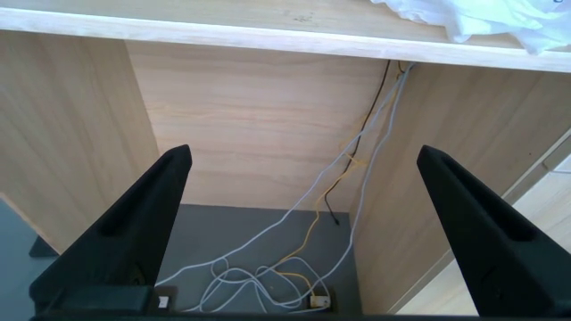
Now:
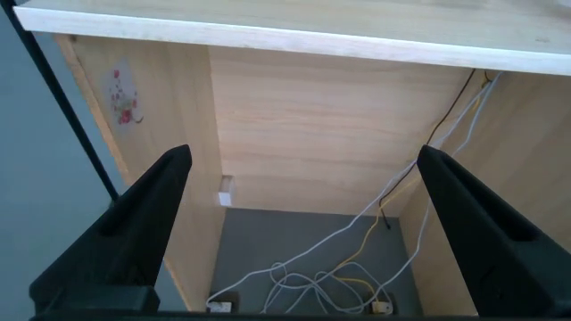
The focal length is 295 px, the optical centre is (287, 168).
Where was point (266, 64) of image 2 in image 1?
[183, 58]
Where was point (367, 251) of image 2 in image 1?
[311, 246]
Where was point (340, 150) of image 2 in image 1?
[275, 144]
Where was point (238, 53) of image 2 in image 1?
[154, 47]
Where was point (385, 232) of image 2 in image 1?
[333, 227]
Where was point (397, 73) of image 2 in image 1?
[314, 66]
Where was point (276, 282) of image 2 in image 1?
[215, 276]
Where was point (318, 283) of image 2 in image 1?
[258, 278]
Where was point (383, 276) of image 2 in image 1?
[322, 270]
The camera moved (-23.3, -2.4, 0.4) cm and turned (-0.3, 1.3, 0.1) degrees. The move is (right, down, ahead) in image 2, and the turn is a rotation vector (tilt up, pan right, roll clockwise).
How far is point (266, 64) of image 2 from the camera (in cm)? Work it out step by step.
Match in image 1: (183, 58)
Lens distortion: small
With the camera's turn undone = (183, 58) rotated by (0.3, -1.3, -0.1) degrees = (175, 56)
Parallax in x = 175 - 266 = -91 px
Pixels from centre = 175 - 287 = -112 px
Depth = (focal length * move right - pixels from centre * move ahead) / parallax = (295 * (-23.3) - (-112) * 0.4) / (-91) = (-6873.5 - (-44.8)) / (-91) = -6828.7 / (-91) = 75.0 cm
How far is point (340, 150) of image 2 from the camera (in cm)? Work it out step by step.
Match in image 1: (275, 144)
Lens distortion: small
With the camera's turn undone = (275, 144) rotated by (0.3, -1.3, -0.1) degrees = (268, 142)
Parallax in x = 268 - 340 = -72 px
Pixels from centre = 268 - 287 = -19 px
Depth = (focal length * move right - pixels from centre * move ahead) / parallax = (295 * (-23.3) - (-19) * 0.4) / (-72) = (-6873.5 - (-7.6)) / (-72) = -6865.9 / (-72) = 95.4 cm
